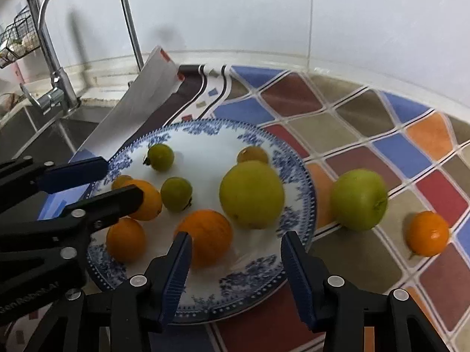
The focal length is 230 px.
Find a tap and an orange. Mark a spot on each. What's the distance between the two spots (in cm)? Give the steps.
Tap: at (63, 95), depth ≈ 38.4 cm
Orange: at (209, 228), depth ≈ 14.9 cm
Gap in the image plane ≈ 42.3 cm
Depth gap = 38.4 − 14.9 = 23.5 cm
Distance = √(gap in the image plane² + depth gap²) = √(42.3² + 23.5²) = 48.4 cm
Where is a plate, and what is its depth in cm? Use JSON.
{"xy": [248, 273], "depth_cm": 14.9}
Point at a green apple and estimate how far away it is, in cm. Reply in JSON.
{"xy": [359, 194], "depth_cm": 15.0}
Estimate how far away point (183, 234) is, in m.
0.111
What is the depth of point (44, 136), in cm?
37.3
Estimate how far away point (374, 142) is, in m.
0.249
